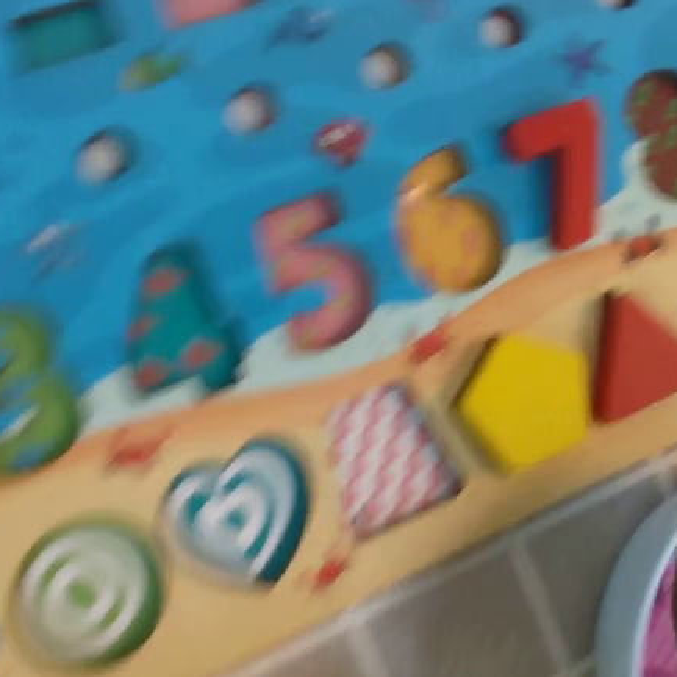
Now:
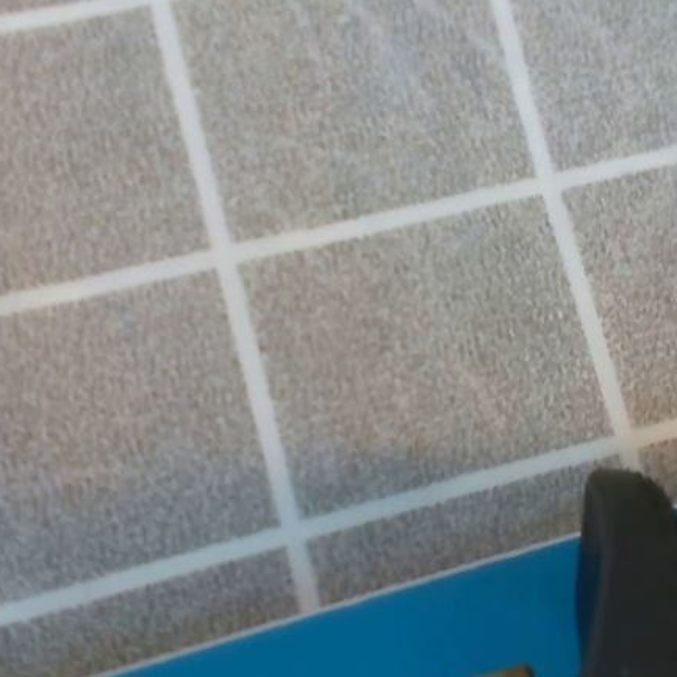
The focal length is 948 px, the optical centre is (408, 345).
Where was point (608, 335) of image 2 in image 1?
out of view
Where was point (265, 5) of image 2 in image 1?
out of view
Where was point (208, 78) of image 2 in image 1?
out of view
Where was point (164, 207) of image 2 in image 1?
out of view
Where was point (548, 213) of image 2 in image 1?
out of view
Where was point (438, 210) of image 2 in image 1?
out of view
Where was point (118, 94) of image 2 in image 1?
out of view
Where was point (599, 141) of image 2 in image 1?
out of view
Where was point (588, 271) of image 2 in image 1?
out of view
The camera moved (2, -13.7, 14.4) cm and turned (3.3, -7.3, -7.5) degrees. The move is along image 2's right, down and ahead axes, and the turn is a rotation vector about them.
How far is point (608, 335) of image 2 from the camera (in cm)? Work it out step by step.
In image 1: out of view, so can't triangulate
Estimated depth ≈ 13.5 cm
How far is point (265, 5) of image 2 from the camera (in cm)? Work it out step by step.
In image 1: out of view, so can't triangulate
Estimated depth ≈ 13.7 cm
